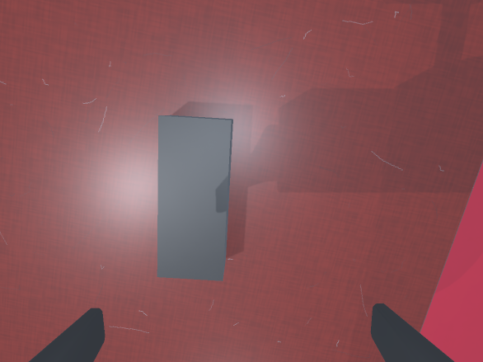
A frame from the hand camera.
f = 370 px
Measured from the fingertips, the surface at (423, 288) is 22.8 centimetres away.
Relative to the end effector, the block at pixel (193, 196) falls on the left.
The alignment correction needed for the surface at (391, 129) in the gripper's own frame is 12.0 centimetres right and 7.0 centimetres up.
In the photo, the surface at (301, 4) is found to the right of the gripper.
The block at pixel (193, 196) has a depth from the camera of 25.2 centimetres.
